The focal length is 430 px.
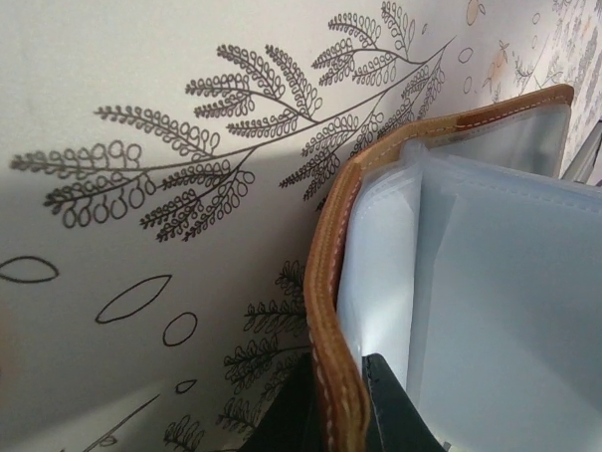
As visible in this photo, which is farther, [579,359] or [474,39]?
[474,39]

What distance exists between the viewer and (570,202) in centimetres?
8.0

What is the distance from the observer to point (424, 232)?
10.0 cm

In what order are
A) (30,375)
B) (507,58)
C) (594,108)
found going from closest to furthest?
(30,375) < (507,58) < (594,108)

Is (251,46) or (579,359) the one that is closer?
(251,46)

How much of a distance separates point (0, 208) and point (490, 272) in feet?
0.28

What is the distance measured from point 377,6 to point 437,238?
0.05 metres

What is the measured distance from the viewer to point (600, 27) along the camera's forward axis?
32.3 cm

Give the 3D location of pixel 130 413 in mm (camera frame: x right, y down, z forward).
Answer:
(-26, 29, 68)

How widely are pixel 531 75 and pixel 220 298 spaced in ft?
0.64

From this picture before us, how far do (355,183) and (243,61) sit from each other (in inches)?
1.43

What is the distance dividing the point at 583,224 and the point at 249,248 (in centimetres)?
6.5

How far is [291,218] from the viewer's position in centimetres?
8.4

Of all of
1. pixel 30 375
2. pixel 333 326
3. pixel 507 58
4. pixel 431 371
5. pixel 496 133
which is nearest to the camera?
pixel 30 375

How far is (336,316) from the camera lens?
0.08 meters

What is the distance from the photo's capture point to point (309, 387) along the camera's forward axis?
0.241ft

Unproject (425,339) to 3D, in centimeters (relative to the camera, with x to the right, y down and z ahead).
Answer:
(3.2, 2.9, 10.8)

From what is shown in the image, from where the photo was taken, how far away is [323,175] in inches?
3.47

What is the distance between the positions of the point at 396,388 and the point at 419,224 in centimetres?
4.2

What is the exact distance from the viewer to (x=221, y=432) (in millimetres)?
87

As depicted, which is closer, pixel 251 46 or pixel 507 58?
pixel 251 46

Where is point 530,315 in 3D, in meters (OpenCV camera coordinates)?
(0.051, 0.020, 0.091)

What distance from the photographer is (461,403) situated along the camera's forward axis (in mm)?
108
